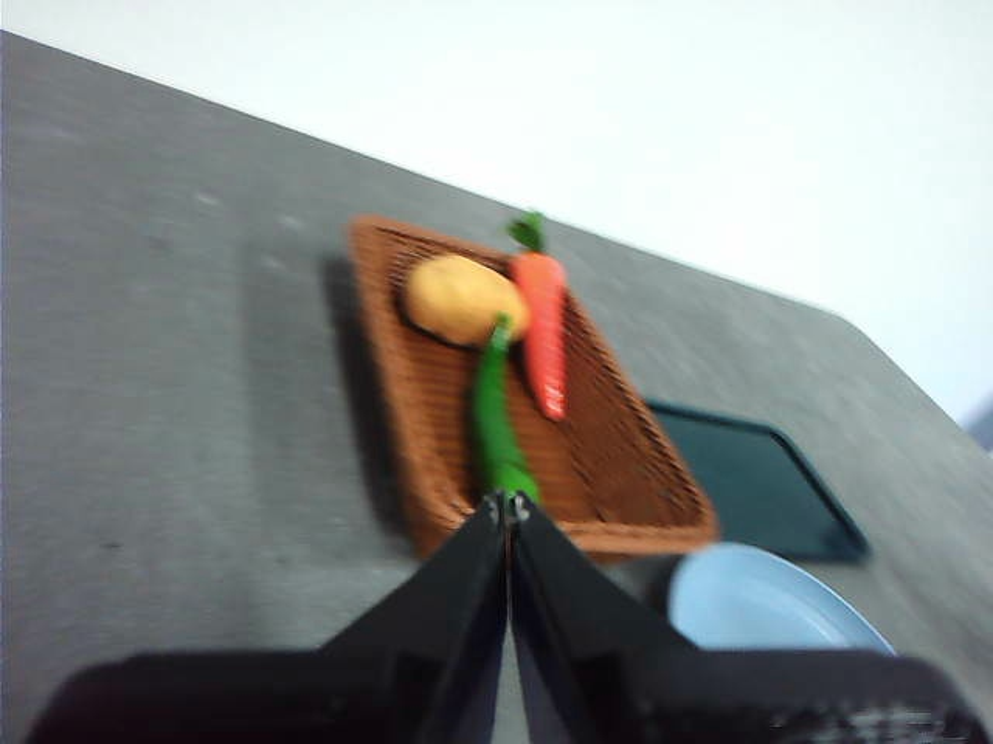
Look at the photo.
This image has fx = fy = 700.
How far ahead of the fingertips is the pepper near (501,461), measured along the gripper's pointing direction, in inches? Around 9.8 inches forward.
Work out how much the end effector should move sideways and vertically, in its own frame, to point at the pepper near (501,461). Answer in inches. Go 0.1 inches left and 4.7 inches down.
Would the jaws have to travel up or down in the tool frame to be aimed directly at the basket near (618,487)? Go down.
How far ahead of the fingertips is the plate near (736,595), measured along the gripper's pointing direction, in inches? Around 10.8 inches forward.
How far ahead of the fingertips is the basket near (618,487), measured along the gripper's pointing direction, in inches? Around 11.5 inches forward.
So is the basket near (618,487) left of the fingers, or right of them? It's right for the basket near (618,487).
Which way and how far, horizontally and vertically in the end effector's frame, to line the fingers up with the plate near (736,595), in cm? Shift 15.2 centimetres right and 23.3 centimetres down.
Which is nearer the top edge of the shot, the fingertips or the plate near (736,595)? The fingertips are nearer the top of the shot than the plate near (736,595).
